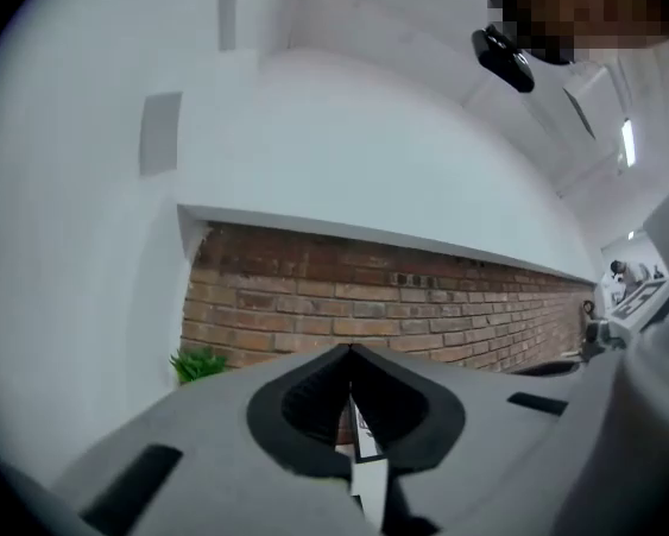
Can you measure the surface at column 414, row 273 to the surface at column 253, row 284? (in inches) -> about 22.5 in
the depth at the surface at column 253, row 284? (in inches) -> about 21.2 in
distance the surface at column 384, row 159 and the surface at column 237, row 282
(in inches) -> about 26.0 in
